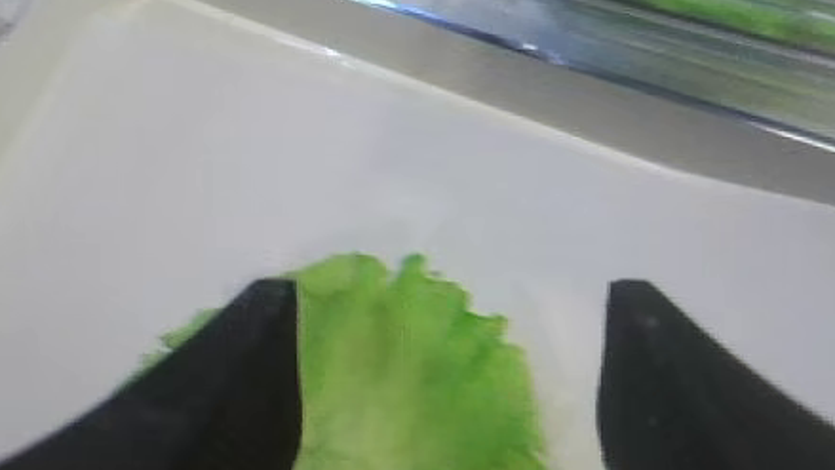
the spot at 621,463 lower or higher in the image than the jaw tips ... lower
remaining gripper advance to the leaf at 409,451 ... 65 millimetres
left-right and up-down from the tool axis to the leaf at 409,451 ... 9 millimetres left / 70 millimetres down
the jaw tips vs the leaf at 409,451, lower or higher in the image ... higher
